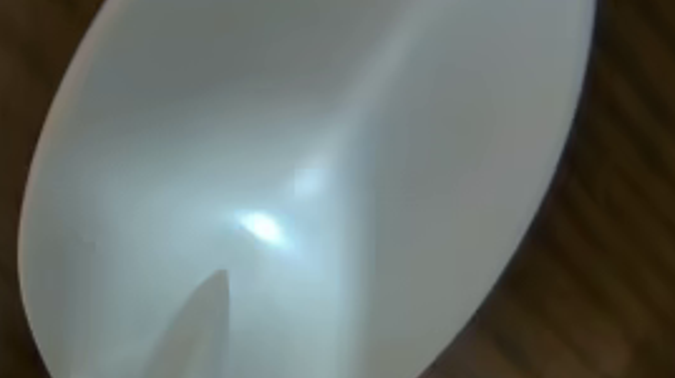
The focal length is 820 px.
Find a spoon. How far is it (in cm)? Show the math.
Position in the image: (311, 114)
Opposite edges: (30, 180), (417, 374)
Size in the image = √((417 - 30)² + (374 - 180)²) = 433 px
Real size ≈ 3.9 cm
Distance from the camera = focal length × real size / size in the image = 820 × 3.9 / 433 = 7.4 cm
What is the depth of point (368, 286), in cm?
7.4
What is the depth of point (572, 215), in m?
0.07
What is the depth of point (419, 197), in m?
0.07
